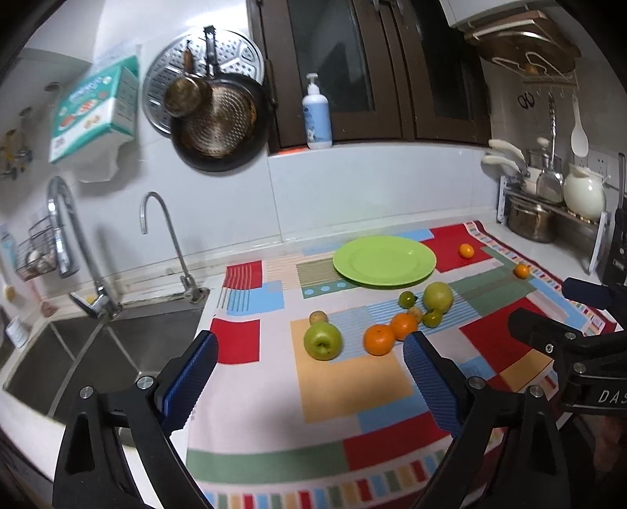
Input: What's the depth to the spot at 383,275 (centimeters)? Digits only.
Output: 45.3
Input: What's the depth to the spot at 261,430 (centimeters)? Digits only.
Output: 21.2
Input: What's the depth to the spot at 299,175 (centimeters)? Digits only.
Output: 51.4
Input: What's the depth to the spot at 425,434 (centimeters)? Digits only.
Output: 18.0
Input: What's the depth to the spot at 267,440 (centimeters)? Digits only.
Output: 20.1
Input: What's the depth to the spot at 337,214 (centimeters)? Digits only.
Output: 57.0
